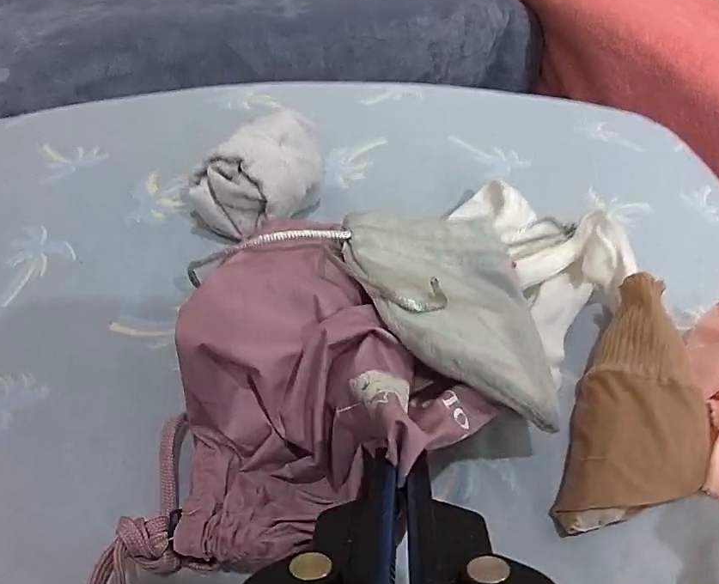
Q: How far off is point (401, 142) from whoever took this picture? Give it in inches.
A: ~11.8 in
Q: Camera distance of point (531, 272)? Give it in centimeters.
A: ~21.5 cm
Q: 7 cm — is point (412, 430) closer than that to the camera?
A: No
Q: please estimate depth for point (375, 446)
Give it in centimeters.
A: ~11.9 cm
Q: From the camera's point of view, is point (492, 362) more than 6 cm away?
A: Yes
